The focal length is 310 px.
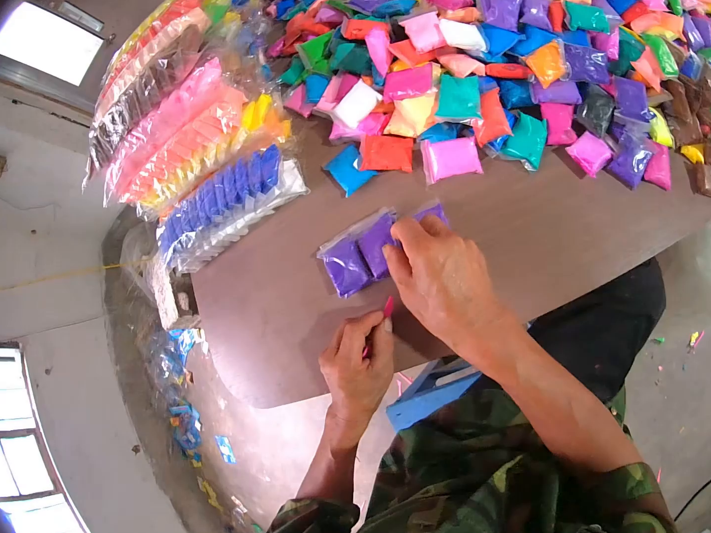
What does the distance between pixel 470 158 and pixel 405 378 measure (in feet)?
2.815

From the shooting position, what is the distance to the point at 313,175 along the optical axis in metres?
0.425

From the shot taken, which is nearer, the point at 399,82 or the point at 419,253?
the point at 419,253

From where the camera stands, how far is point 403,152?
14.32 inches

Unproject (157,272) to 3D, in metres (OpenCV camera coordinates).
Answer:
(-1.030, 0.030, 1.330)

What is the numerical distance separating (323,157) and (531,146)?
283mm

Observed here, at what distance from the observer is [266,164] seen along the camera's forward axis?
0.369m

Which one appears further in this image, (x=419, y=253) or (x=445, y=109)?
(x=445, y=109)

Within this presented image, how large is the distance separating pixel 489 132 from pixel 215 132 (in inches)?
13.10

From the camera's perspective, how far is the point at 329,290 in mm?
400

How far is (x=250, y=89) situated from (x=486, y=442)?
0.560m

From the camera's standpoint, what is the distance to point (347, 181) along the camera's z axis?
384 mm

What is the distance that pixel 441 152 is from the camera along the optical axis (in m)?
0.331

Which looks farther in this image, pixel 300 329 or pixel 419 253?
pixel 300 329

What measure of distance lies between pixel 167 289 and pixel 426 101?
138.8 cm

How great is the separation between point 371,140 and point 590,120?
28.5cm

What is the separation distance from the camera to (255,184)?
0.374 meters

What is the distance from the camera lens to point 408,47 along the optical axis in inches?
12.28

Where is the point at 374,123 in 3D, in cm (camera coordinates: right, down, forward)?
(2.0, -19.0, 37.5)

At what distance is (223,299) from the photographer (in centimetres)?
48.2

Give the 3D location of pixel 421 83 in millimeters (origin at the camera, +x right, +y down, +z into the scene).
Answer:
(71, -217, 307)
